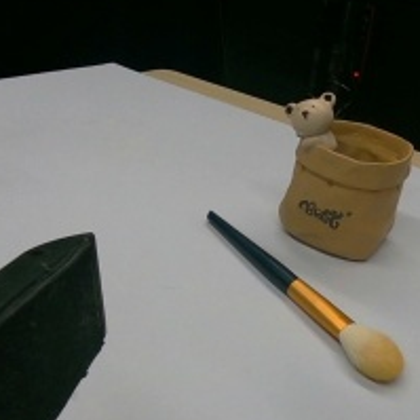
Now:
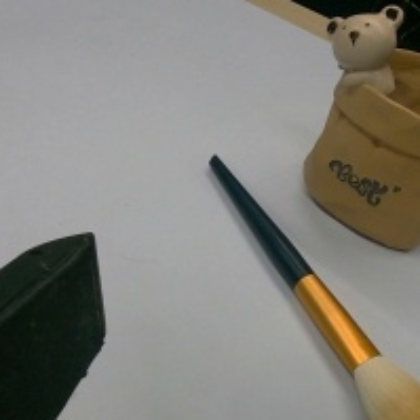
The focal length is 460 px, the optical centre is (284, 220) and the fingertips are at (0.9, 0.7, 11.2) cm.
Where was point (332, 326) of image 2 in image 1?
[318, 309]
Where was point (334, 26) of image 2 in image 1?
[290, 109]
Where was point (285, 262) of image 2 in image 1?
[277, 275]
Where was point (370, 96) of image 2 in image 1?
[321, 151]
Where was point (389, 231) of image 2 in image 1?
[348, 246]
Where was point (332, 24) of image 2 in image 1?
[289, 108]
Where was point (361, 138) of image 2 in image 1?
[319, 181]
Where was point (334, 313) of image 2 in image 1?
[318, 301]
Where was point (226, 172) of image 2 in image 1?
[222, 221]
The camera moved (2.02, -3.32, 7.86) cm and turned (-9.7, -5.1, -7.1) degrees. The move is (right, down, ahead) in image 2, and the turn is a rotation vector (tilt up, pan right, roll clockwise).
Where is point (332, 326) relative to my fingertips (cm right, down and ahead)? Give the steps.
In image 1: (318, 309)
Lens distortion: small
Corrected for the turn = (318, 309) rotated by (9.7, 5.1, 7.1) degrees = (352, 237)
Parallax in y = 237 - 326 = -89 px
Pixels from centre = 237 - 220 = 17 px
Depth = (focal length · move down - pixels from centre · move ahead) / parallax = (460 · (-3.32) - 17 · 7.86) / (-89) = (-1527.2 - 133.62) / (-89) = -1660.82 / (-89) = 18.7 cm
Right of the camera = (x - centre x) · depth / focal length = (332 - 284) · 18.7 / 460 = 2.0 cm
Down from the camera = (y - centre y) · depth / focal length = (326 - 220) · 18.7 / 460 = 4.3 cm
Offset = (right, down, depth) - fingertips = (2.0, 4.3, 18.7) - (0.9, 0.7, 11.2) = (1.1, 3.6, 7.5) cm
Between the fingers? no
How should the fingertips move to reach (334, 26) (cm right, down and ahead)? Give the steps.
In image 1: (290, 109)
Lens distortion: small
Corrected for the turn = (290, 109) rotated by (9.7, 5.1, 7.1) degrees = (352, 26)
Parallax in x = 352 - 334 = 18 px
Pixels from centre = 352 - 284 = 68 px
Depth = (focal length · move right - pixels from centre · move ahead) / parallax = (460 · 2.02 - 68 · 7.86) / 18 = (929.2 - 534.48) / 18 = 394.72 / 18 = 21.9 cm
Right of the camera = (x - centre x) · depth / focal length = (334 - 284) · 21.9 / 460 = 2.4 cm
Down from the camera = (y - centre y) · depth / focal length = (26 - 220) · 21.9 / 460 = -9.2 cm
Offset = (right, down, depth) - fingertips = (2.4, -9.2, 21.9) - (0.9, 0.7, 11.2) = (1.5, -9.9, 10.7) cm
Between the fingers? no
